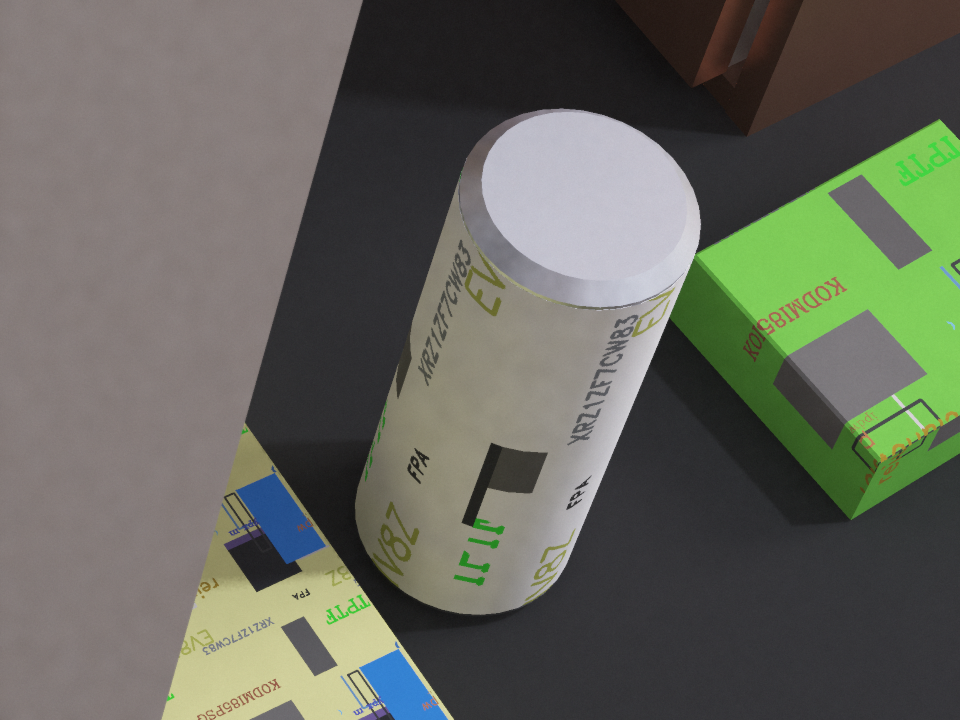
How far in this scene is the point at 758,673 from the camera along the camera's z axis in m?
0.960

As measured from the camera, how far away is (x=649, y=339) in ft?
2.860

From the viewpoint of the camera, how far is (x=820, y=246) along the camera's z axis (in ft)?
3.295

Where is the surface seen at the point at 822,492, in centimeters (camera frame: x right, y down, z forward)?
(8.5, 3.3, 99.5)

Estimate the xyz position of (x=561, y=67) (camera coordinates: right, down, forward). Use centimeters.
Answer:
(2.1, -7.7, 105.6)

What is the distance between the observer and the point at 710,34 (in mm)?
1029

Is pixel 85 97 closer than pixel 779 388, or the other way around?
pixel 85 97

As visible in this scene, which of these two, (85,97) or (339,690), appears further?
(339,690)

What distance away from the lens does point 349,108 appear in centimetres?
103.4

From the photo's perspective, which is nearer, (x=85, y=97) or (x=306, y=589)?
(x=85, y=97)

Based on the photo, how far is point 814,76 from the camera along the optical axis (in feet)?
3.455

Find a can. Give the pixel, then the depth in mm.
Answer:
[524,358], 864 mm

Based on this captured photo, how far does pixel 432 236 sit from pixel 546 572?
0.112m

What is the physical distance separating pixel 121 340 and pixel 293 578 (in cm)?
45.7

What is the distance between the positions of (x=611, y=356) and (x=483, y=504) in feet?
0.201

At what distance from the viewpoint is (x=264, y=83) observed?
43.0cm

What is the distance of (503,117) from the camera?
1043 mm

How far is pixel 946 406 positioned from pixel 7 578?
1.710 ft
